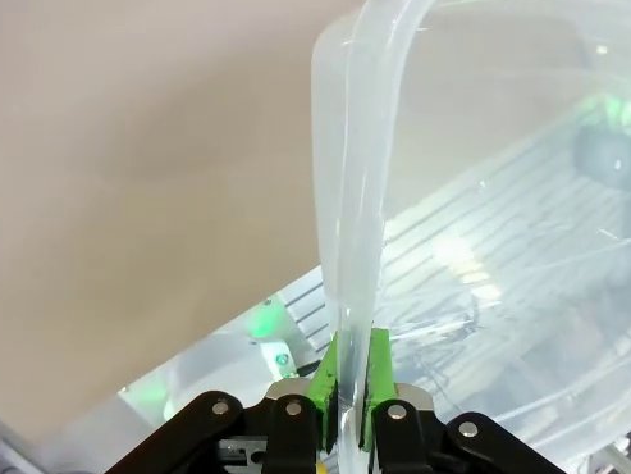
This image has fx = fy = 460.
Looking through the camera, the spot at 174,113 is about 315 millimetres away.
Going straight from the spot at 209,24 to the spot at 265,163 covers 113 millimetres.
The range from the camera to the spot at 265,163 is 351 millimetres.
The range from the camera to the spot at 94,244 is 330 millimetres.
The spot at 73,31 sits 269 millimetres from the camera.
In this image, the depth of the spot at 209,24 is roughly 300 millimetres.
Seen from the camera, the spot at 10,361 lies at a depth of 337 millimetres.
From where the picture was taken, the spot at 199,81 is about 313 millimetres away.
